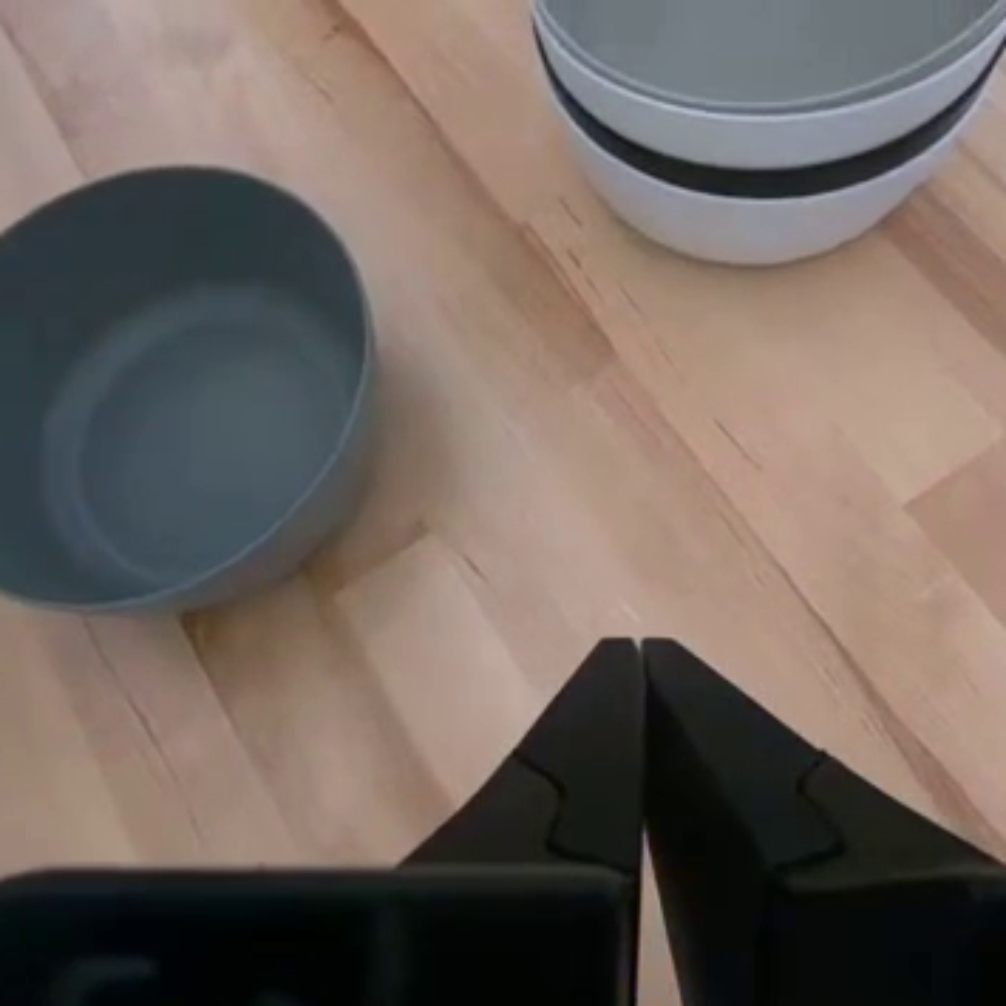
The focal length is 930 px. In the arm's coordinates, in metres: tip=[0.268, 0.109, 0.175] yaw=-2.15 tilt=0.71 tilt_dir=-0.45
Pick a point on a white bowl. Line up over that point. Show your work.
White bowl: pixel (755, 219)
Spot straight below the gripper: (666, 777)
Error right in the picture: about 0.035 m
Error up in the picture: about 0.176 m
Picture right, in the arm's axes = (cos(yaw), sin(yaw)) = (cos(-2.15), sin(-2.15)) = (-0.547, -0.837)
Picture up, in the arm's axes = (-sin(yaw), cos(yaw)) = (0.837, -0.547)
Move = error right * picture right + error up * picture up = 0.035 * (-0.547, -0.837) + 0.176 * (0.837, -0.547) = (0.128, -0.126) m
New position = tip + move = (0.268, 0.109) + (0.128, -0.126) = (0.396, -0.017) m
Distance to move = sqrt(0.128^2 + (-0.126)^2) = 0.180 m
Lined up to begin with (within 0.02 m)? 0.180 >= 0.02, so no
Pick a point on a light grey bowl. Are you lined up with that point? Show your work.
Light grey bowl: pixel (777, 43)
Spot straight below the gripper: (666, 777)
Error right in the picture: about 0.054 m
Error up in the picture: about 0.283 m
Picture right, in the arm's axes = (cos(yaw), sin(yaw)) = (cos(-2.15), sin(-2.15)) = (-0.547, -0.837)
Picture up, in the arm's axes = (-sin(yaw), cos(yaw)) = (0.837, -0.547)
Move = error right * picture right + error up * picture up = 0.054 * (-0.547, -0.837) + 0.283 * (0.837, -0.547) = (0.207, -0.200) m
New position = tip + move = (0.268, 0.109) + (0.207, -0.200) = (0.475, -0.091) m
Distance to move = sqrt(0.207^2 + (-0.200)^2) = 0.288 m
Lined up (within 0.02 m)? 0.288 >= 0.02, so no
